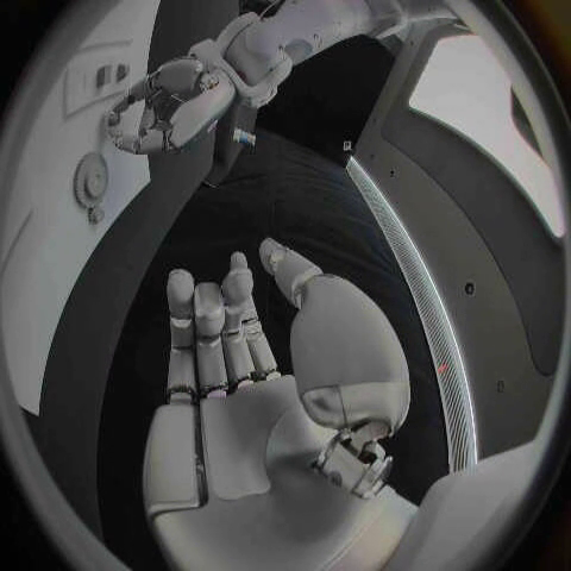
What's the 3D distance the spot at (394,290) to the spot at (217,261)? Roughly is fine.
Roughly 131 cm.

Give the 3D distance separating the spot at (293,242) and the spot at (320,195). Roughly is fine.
Roughly 73 cm.

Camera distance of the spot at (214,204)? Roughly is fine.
Roughly 97 cm.

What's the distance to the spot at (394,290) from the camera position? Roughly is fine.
Roughly 113 cm.

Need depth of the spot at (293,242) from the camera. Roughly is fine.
Roughly 102 cm.

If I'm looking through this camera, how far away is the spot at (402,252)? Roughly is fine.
Roughly 129 cm.

